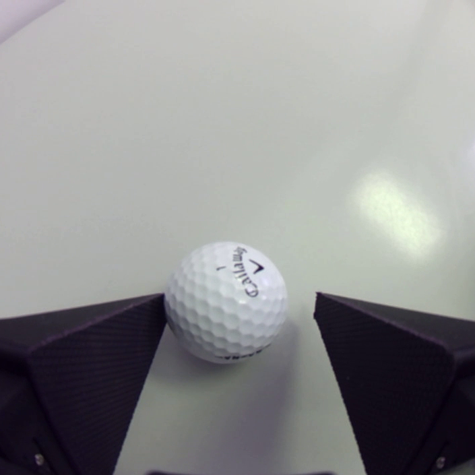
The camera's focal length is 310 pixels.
**In this picture, how far from the camera is the white golf ball in centimetres? Round it.**
9 centimeters

**Please check if the white golf ball's width goes beyond 2 centimeters. Reply YES or NO.**
YES

